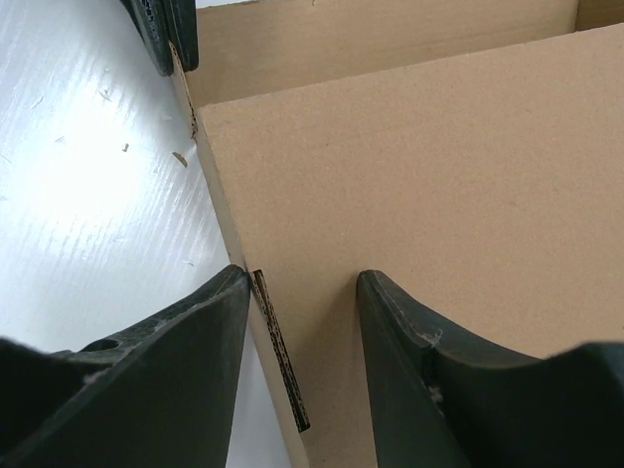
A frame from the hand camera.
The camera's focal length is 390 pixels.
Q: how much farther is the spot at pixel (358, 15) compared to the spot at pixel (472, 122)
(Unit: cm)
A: Roughly 3.9 cm
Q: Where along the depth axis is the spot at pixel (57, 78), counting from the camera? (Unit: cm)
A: Roughly 18.0 cm
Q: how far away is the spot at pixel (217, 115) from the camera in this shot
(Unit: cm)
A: Roughly 14.1 cm
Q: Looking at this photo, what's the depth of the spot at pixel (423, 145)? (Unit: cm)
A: Roughly 16.5 cm
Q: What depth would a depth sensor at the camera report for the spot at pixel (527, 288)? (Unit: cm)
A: Roughly 17.6 cm
